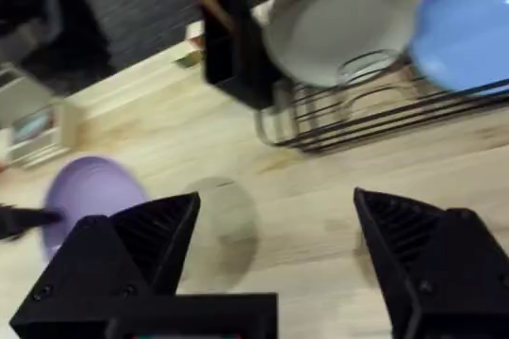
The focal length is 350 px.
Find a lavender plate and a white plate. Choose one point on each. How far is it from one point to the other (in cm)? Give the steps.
Lavender plate: pixel (94, 188), depth ≈ 40.1 cm
White plate: pixel (320, 32), depth ≈ 43.1 cm
Difference across the image ≈ 33.0 cm
Depth difference = 43.1 - 40.1 = 3.0 cm
Straight-line distance = sqrt(difference across the image^2 + depth difference^2) = sqrt(33.0^2 + 3.0^2) = 33.1 cm
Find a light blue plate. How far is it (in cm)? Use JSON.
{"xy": [486, 41], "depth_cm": 40.3}
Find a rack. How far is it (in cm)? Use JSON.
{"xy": [384, 102], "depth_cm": 46.3}
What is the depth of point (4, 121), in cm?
79.4
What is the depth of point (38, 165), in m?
0.79
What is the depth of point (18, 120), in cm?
79.7
